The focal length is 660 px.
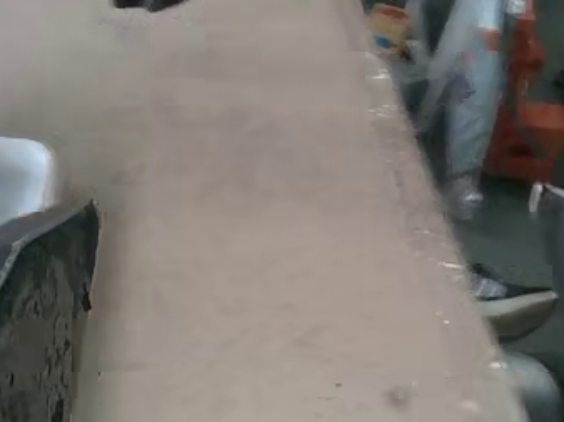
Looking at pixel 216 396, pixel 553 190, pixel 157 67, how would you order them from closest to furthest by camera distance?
pixel 553 190, pixel 216 396, pixel 157 67

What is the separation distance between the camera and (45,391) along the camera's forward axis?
77mm

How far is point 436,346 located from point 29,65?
0.776 feet

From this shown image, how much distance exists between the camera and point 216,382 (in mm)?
224

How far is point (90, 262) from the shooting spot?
0.102 meters

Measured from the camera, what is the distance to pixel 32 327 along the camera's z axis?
7.4cm

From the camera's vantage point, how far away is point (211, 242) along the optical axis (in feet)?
0.881

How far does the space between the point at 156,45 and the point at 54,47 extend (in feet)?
0.179

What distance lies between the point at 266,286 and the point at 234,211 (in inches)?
1.65

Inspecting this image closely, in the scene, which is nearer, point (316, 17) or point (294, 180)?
point (294, 180)

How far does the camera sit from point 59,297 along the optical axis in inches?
3.27

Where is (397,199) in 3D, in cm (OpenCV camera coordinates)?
(5.4, -0.6, 30.9)

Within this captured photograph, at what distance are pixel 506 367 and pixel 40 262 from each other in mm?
214

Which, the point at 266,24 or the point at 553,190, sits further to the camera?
the point at 266,24

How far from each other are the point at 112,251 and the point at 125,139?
0.227 ft

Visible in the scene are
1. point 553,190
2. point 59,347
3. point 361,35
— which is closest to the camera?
point 59,347

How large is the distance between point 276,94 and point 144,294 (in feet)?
0.494

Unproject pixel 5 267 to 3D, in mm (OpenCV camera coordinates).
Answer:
(-30, 6, 70)

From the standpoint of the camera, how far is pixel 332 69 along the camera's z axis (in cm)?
37.9

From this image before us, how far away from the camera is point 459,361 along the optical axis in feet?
0.819

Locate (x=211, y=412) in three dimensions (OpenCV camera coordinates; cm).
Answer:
(-2.3, 6.5, 21.5)

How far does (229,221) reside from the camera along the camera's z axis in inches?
10.98

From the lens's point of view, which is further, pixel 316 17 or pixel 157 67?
pixel 316 17
